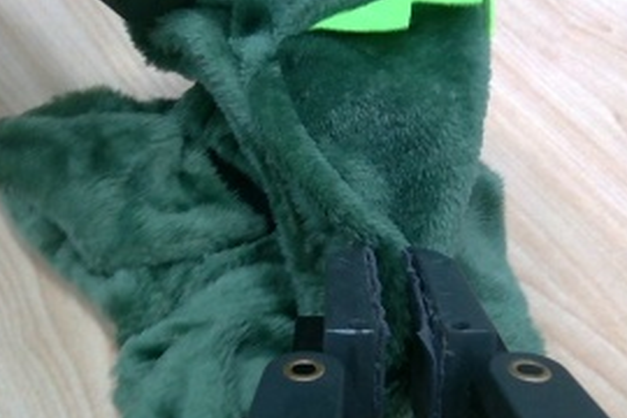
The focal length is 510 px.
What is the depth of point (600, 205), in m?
0.202
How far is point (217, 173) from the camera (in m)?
0.161
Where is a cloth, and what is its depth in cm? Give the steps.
Pixel: (186, 198)
Opposite edges: (45, 254), (497, 182)
Size in the image = sqrt((497 - 45)**2 + (254 - 182)**2) = 458 px
Actual size ~ 14.3 cm
Depth = focal length * actual size / size in the image = 510 * 14.3 / 458 = 15.9 cm
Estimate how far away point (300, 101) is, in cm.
11.3
